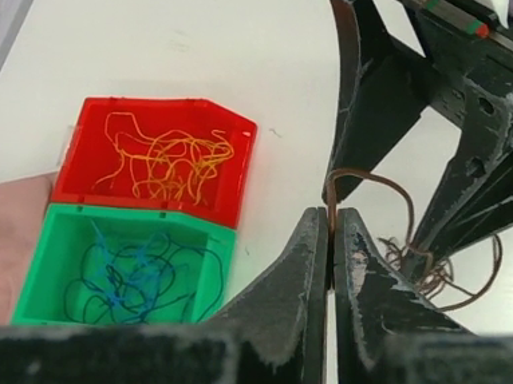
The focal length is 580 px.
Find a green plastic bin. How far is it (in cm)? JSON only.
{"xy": [127, 264], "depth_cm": 60.8}
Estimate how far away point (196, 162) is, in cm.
61.0
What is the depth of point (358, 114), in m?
0.289
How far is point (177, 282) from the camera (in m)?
0.594
